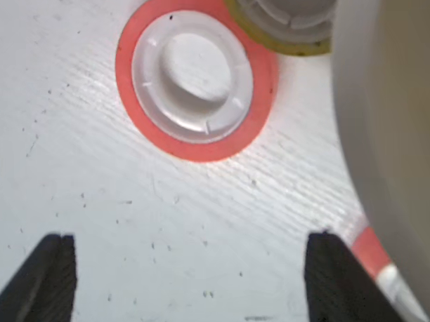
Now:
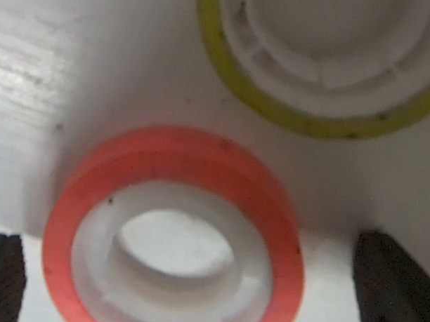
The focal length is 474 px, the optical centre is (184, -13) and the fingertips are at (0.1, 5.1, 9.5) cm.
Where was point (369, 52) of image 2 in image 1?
[320, 14]
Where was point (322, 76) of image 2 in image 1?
[290, 22]
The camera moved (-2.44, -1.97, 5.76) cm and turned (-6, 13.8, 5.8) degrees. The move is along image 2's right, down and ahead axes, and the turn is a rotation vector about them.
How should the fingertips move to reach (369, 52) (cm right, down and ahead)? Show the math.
Match in image 1: (320, 14)
Lens distortion: small
With the camera's turn undone = (320, 14) rotated by (6, -13.8, -5.8) degrees = (202, -44)
Shift in x = 202 - 369 = -167 px
Pixels from centre = 202 - 184 = 18 px
Depth = (focal length · move right - pixels from centre · move ahead) / shift = (474 · (-2.44) - 18 · 5.76) / (-167) = (-1156.56 - 103.68) / (-167) = -1260.24 / (-167) = 7.5 cm
Right of the camera = (x - centre x) · depth / focal length = (369 - 184) · 7.5 / 474 = 2.9 cm
Down from the camera = (y - centre y) · depth / focal length = (52 - (-13)) · 7.5 / 474 = 1.0 cm
From the fingertips = (right, down, depth) - fingertips = (2.9, 1.0, 7.5) - (0.1, 5.1, 9.5) = (2.8, -4.1, -2.0) cm
Between the fingers? no
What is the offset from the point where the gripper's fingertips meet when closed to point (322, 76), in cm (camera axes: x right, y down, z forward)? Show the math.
Match in image 1: (290, 22)
Lens distortion: small
With the camera's turn undone = (290, 22) rotated by (6, -13.8, -5.8) degrees = (175, -33)
Shift in x = 175 - 322 = -147 px
Pixels from centre = 175 - 184 = -9 px
Depth = (focal length · move right - pixels from centre · move ahead) / shift = (474 · (-2.44) - (-9) · 5.76) / (-147) = (-1156.56 - (-51.84)) / (-147) = -1104.72 / (-147) = 7.5 cm
Right of the camera = (x - centre x) · depth / focal length = (322 - 184) · 7.5 / 474 = 2.2 cm
Down from the camera = (y - centre y) · depth / focal length = (76 - (-13)) · 7.5 / 474 = 1.4 cm
From the fingertips = (right, down, depth) - fingertips = (2.2, 1.4, 7.5) - (0.1, 5.1, 9.5) = (2.1, -3.7, -2.0) cm
Between the fingers? no
